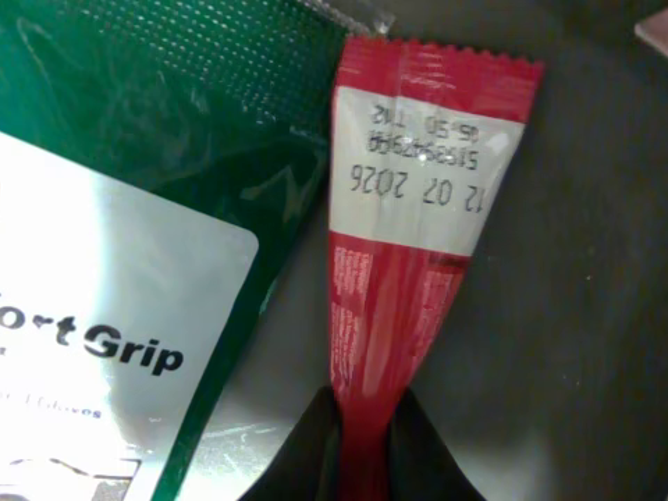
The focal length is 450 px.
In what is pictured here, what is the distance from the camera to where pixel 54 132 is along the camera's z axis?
76 millimetres

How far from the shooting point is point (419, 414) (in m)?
0.078

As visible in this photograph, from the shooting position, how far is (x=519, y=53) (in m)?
0.076

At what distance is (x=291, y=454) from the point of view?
0.065 metres

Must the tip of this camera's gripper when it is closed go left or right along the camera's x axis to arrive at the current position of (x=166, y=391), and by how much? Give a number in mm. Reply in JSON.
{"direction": "left", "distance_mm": 37}

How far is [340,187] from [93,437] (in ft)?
0.213

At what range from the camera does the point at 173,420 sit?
0.090 meters

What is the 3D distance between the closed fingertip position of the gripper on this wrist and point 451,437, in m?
0.023

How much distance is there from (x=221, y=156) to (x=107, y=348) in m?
0.040

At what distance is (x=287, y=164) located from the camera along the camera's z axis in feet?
0.271

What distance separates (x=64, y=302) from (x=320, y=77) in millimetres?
59

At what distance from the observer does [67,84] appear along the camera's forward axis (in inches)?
2.96

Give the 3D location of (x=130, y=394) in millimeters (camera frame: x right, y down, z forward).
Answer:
(-38, 27, 86)

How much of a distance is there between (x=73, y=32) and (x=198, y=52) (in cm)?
1.9

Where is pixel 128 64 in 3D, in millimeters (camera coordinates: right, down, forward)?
(-34, -30, 76)

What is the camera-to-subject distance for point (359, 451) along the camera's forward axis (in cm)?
8.1

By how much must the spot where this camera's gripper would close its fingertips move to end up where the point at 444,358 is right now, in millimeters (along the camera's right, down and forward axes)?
(19, -10, 1)

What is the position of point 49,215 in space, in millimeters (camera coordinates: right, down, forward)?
(-47, -6, 77)

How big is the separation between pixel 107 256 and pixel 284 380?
0.041 meters

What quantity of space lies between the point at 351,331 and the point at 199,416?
0.124 ft

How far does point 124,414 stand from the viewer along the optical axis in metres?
0.086
